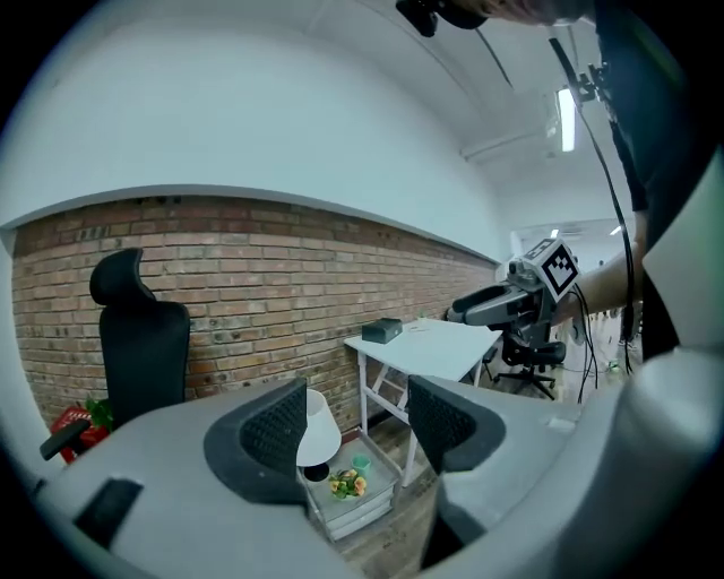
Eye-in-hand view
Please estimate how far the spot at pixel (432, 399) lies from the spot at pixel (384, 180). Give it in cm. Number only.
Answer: 113.7
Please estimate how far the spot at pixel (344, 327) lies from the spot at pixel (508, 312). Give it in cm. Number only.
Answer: 83.4
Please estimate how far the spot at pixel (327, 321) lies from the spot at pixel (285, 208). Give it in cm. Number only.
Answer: 61.6
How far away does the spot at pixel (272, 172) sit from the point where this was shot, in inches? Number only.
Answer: 22.6
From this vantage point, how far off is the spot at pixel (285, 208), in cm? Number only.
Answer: 75.1
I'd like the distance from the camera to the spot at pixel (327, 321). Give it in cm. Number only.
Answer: 89.5
